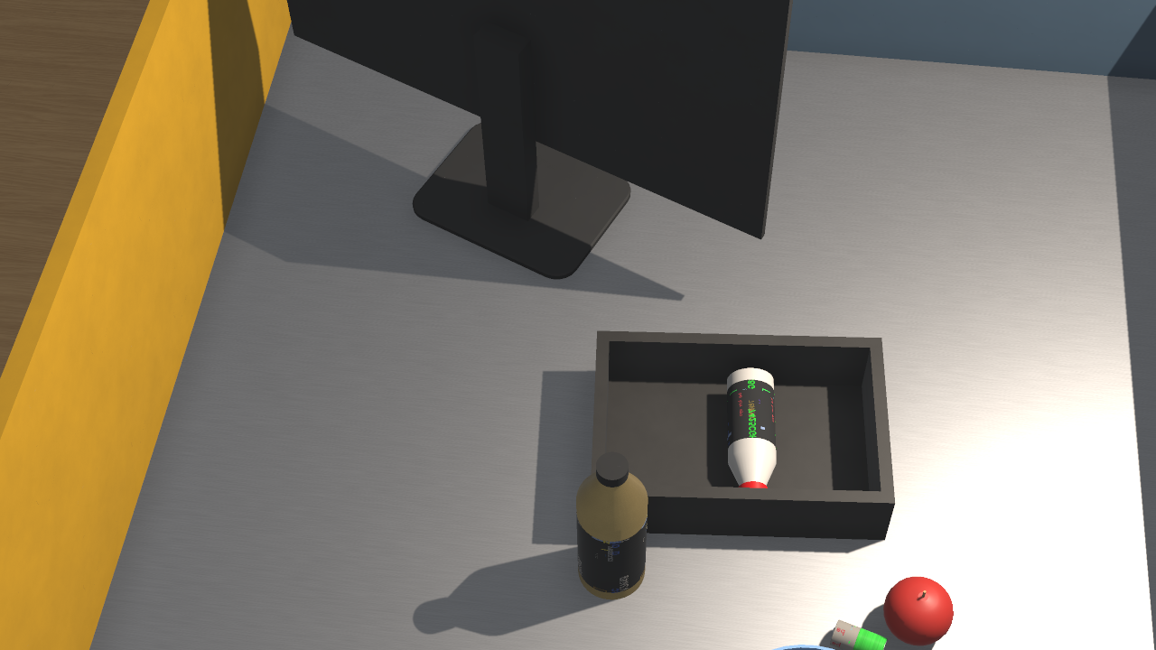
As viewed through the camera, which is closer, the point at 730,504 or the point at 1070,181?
the point at 730,504

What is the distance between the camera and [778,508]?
1669 mm

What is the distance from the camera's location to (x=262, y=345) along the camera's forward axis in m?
1.865

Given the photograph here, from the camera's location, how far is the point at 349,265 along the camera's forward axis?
193.0 centimetres

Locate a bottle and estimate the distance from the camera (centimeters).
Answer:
(751,427), 173.1 centimeters

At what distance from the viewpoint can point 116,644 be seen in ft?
5.429

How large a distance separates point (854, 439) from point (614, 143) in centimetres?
40.6

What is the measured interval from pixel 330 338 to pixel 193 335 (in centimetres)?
15.4

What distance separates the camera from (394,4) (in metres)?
1.831

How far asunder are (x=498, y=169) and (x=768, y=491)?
19.83 inches

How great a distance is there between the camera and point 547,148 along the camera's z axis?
2.018m

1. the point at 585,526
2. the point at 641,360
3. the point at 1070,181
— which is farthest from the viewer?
the point at 1070,181

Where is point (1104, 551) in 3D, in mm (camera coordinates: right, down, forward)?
(533, 229, 1701)

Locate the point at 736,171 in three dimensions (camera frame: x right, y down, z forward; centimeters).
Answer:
(16.3, -15.8, 172.6)

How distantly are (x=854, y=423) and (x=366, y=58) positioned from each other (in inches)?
27.32

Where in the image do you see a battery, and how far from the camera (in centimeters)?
(855,637), 162.1 centimeters

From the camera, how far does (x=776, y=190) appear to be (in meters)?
1.987

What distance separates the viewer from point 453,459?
177.4 cm

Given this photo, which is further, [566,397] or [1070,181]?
[1070,181]
